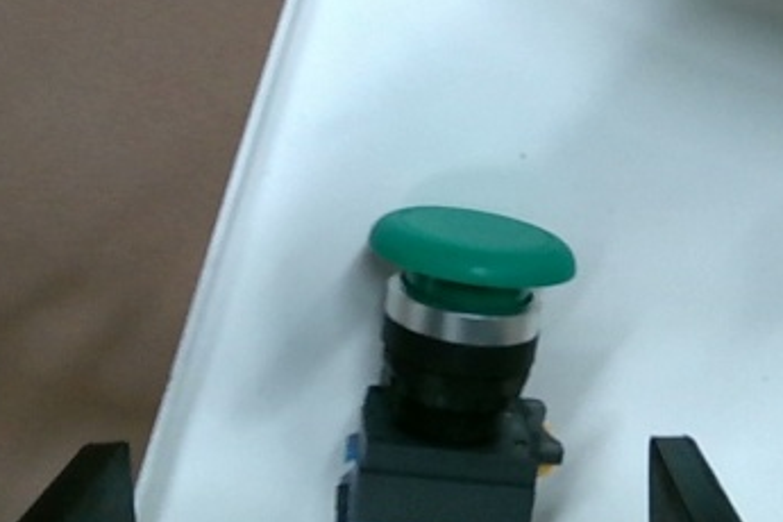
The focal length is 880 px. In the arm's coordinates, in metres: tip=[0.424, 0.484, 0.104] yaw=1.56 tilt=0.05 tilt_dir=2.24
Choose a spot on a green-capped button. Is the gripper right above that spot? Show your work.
Green-capped button: pixel (448, 439)
Where the gripper would land: (389, 454)
Gap right in the image: about 0.011 m
Gap up in the image: about 0.003 m
Image right, in the arm's axes = (cos(yaw), sin(yaw)) = (cos(1.56), sin(1.56)) = (0.011, 1.000)
Image up, in the arm's axes = (-sin(yaw), cos(yaw)) = (-1.000, 0.011)
Move = gap right * image right + gap up * image up = 0.011 * (0.011, 1.000) + 0.003 * (-1.000, 0.011) = (-0.003, 0.011) m
New position = tip + move = (0.424, 0.484) + (-0.003, 0.011) = (0.421, 0.495) m
Length of the move = sqrt((-0.003)^2 + 0.011^2) = 0.011 m
Lined up (within 0.02 m)? 0.011 < 0.02, so yes
